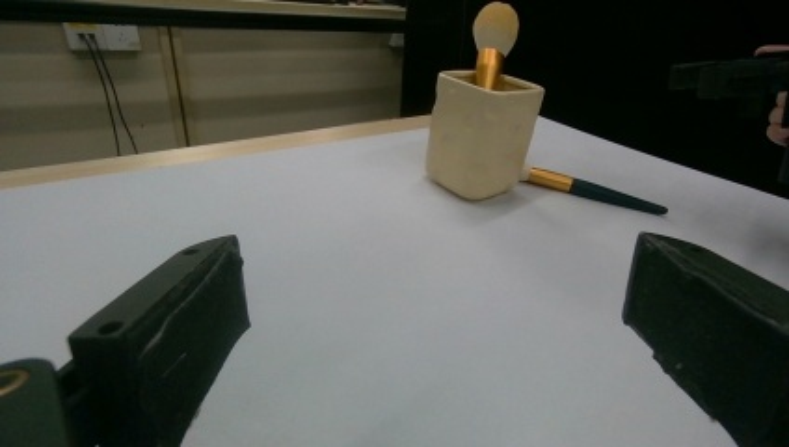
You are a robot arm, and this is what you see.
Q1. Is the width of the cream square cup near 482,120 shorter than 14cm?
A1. Yes.

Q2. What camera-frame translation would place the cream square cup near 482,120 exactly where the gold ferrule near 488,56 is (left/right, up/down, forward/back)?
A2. 1.1cm to the right, 6.7cm up and 2.6cm forward.

